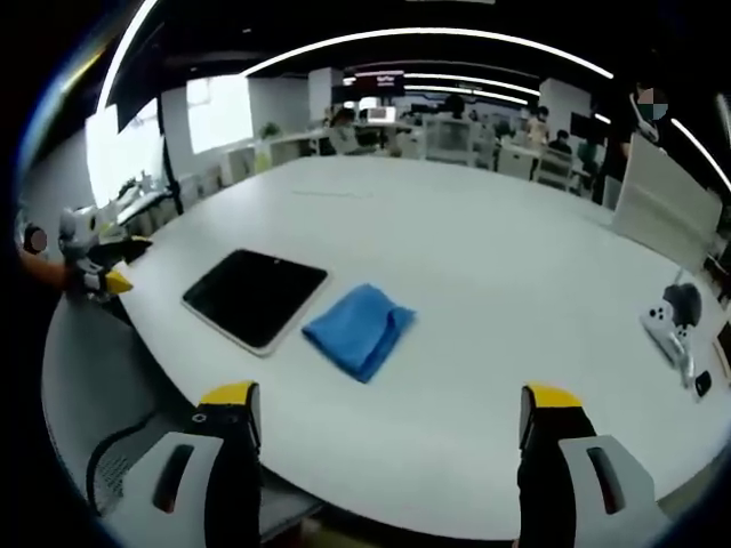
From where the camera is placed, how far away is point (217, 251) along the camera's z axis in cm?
42.8

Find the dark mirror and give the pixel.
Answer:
[254, 297]

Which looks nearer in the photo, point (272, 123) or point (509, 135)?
point (509, 135)

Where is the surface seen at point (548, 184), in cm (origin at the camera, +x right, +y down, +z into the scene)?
(204.6, -114.8, 223.7)

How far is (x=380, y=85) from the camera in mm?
2231

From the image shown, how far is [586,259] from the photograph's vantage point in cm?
39.8

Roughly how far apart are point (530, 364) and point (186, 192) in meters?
5.175

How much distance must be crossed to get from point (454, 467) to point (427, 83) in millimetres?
6351

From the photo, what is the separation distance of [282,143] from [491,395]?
4.432m

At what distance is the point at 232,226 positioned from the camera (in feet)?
1.716

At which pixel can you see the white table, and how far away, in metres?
(480, 285), 0.332 metres

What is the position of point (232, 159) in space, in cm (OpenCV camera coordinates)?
(-280.4, -228.7, 356.3)

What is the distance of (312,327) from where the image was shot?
0.257 metres

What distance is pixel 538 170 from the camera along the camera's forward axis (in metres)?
2.202

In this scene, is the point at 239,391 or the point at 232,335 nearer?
the point at 239,391

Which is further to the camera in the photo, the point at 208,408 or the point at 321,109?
the point at 321,109

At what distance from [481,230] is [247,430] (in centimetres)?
51.1

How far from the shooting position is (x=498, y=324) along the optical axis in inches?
10.79

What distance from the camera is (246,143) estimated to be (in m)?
4.113
